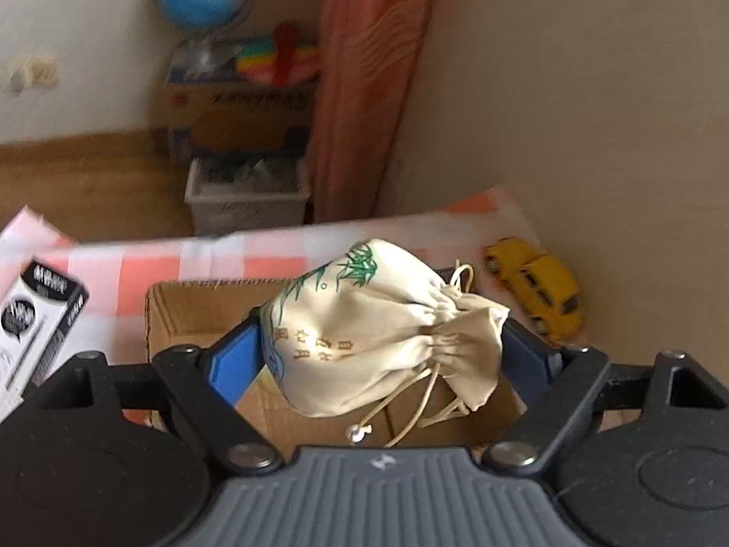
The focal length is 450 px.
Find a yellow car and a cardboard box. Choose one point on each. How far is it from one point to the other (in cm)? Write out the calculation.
Yellow car: at (535, 277), depth ≈ 37.6 cm
Cardboard box: at (183, 312), depth ≈ 28.1 cm
Gap in the image plane ≈ 27.3 cm
Depth gap = 37.6 - 28.1 = 9.5 cm
Straight-line distance = sqrt(gap in the image plane^2 + depth gap^2) = sqrt(27.3^2 + 9.5^2) = 28.9 cm
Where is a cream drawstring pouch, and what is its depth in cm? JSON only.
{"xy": [372, 323], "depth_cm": 13.3}
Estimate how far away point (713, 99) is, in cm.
24.7
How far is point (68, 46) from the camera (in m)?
0.866
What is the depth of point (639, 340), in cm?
32.6
